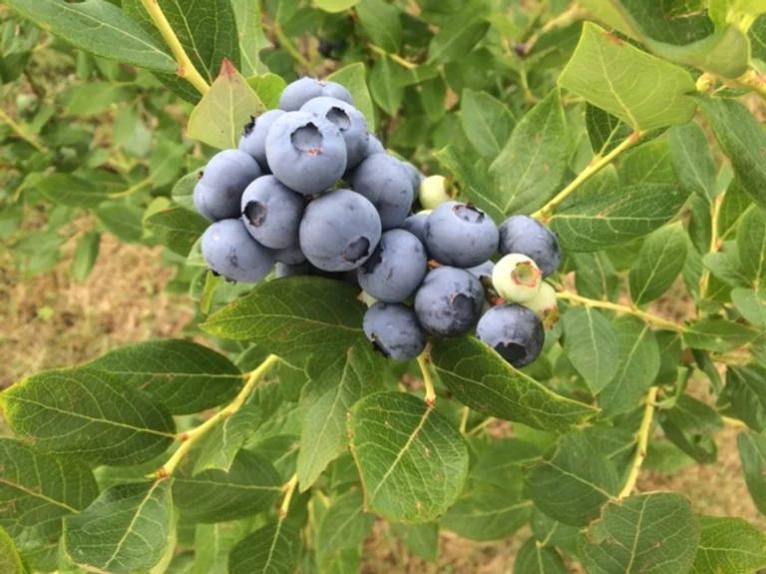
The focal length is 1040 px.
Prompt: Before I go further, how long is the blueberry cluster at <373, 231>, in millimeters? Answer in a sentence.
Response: It measures roughly 77 mm.

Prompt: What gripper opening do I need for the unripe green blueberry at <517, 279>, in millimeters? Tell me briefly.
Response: About 10 mm, judging by the image.

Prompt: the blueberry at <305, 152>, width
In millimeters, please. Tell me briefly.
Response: 17 mm or so.

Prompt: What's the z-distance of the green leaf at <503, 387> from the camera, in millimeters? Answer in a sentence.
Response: It's roughly 203 mm from the lens.

